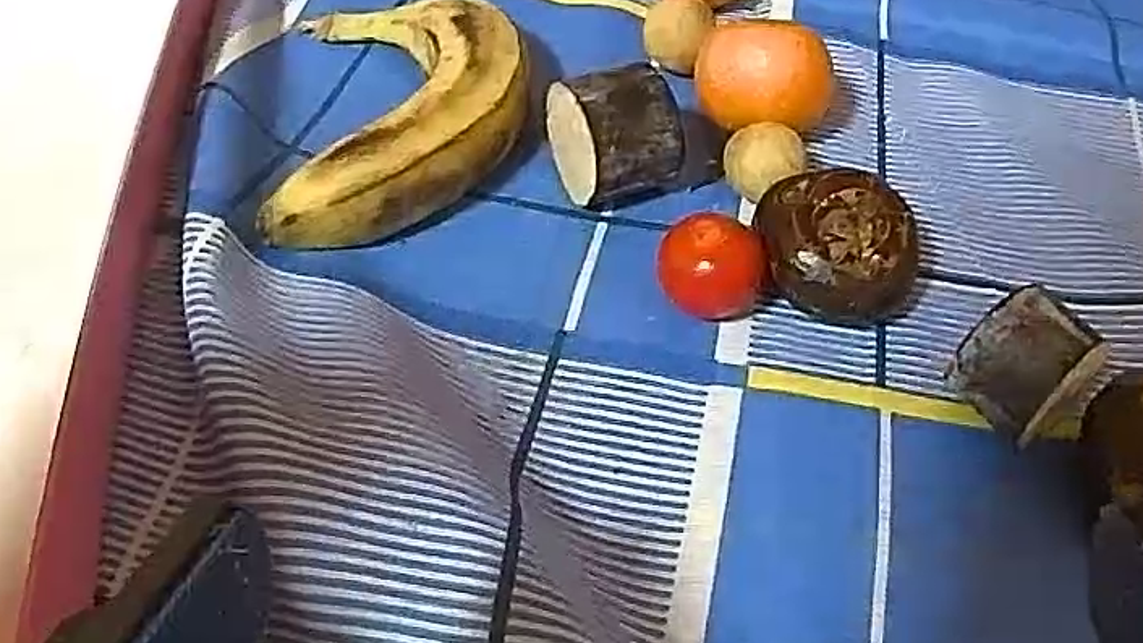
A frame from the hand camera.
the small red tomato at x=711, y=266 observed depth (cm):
23.6
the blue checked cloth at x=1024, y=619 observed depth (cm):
18.8
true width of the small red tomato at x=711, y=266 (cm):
2.8
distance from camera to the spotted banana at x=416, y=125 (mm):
257
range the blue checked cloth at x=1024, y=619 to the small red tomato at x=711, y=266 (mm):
109
